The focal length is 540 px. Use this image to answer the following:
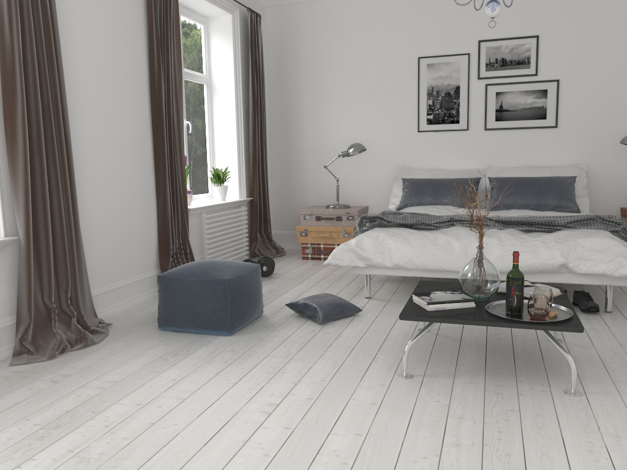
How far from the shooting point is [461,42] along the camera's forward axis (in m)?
5.81

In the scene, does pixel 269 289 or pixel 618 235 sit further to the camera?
pixel 269 289

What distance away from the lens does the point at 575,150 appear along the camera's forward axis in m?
5.61

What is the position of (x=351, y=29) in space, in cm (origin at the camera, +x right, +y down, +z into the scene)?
(43, -233, 615)

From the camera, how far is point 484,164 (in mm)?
5901

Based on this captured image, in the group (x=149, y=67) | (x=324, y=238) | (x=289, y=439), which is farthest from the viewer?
(x=324, y=238)

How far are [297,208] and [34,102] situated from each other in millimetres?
3870

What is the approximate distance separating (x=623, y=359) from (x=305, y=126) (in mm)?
4458

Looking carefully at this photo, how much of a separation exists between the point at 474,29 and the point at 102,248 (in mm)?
4369

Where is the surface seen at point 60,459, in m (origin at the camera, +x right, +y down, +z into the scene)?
(-0.93, 0.82, 1.99)

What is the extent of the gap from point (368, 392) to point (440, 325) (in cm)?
115

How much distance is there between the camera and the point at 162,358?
301cm

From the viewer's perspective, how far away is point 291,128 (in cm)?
653

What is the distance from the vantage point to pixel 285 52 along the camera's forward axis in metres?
6.43

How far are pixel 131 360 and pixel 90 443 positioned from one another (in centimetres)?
90

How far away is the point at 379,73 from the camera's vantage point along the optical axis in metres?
6.12

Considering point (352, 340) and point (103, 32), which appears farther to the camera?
point (103, 32)

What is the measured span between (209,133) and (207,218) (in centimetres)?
117

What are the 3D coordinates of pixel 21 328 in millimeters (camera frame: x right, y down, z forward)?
(-1638, 524, 3048)

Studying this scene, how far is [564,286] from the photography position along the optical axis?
14.7ft

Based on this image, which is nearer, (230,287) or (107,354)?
(107,354)

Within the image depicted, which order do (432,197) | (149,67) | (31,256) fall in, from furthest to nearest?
(432,197), (149,67), (31,256)

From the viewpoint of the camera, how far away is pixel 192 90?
5.60 metres
